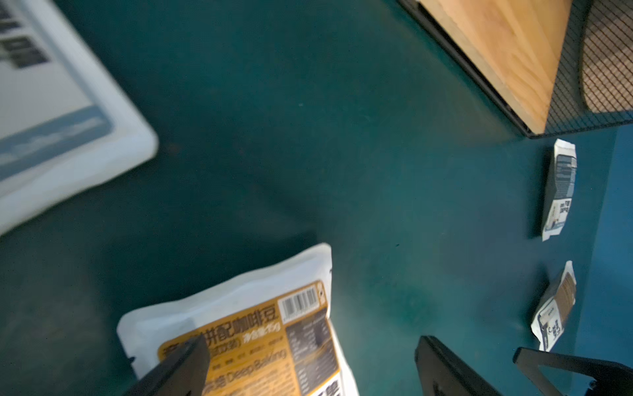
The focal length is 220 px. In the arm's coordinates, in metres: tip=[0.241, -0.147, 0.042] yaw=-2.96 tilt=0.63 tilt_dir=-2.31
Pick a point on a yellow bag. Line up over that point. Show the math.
Yellow bag: pixel (267, 342)
Spot straight below the gripper: (293, 312)
Offset right in the image ≈ -0.014 m
Offset up in the image ≈ -0.010 m
Image right, in the arm's axes = (cos(yaw), sin(yaw)) = (cos(-2.96), sin(-2.96)) = (-0.984, -0.181)
Image up, in the arm's axes = (-sin(yaw), cos(yaw)) = (0.181, -0.984)
Move = offset right × image right + offset up × image up = -0.014 × (-0.984, -0.181) + (-0.010) × (0.181, -0.984) = (0.012, 0.012) m
New position = tip + move = (0.241, -0.147) + (0.012, 0.012) = (0.253, -0.135) m
Distance to move = √(0.012² + 0.012²) = 0.017 m
Lined up before moving (within 0.02 m)? 0.017 < 0.02, so yes
